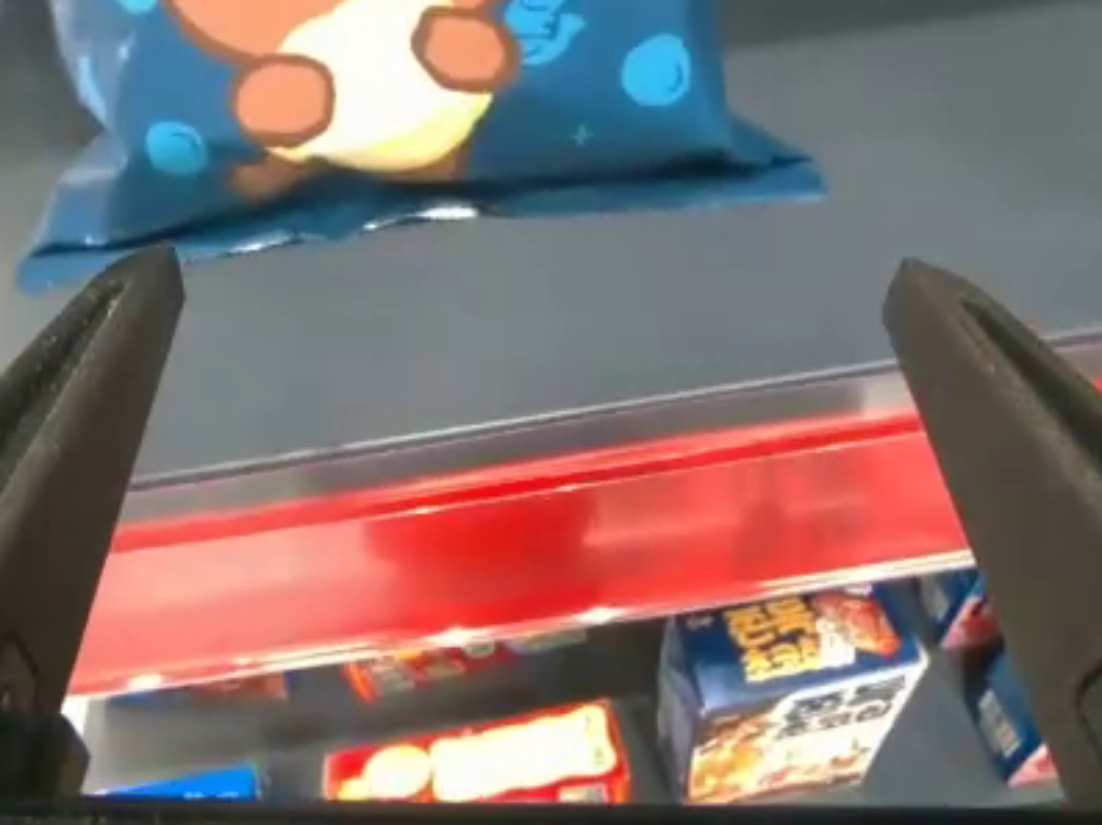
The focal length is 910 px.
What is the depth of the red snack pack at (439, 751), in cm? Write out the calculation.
Physical size ≈ 15.1 cm
Edges: (340, 751), (623, 751)
Size in pixels = 623 − 340 = 283 px
Depth = focal length × physical size ÷ size in pixels = 910 × 15.1 ÷ 283 = 48.6 cm
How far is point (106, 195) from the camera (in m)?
0.23
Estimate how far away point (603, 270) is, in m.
0.23
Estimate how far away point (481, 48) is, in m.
0.20
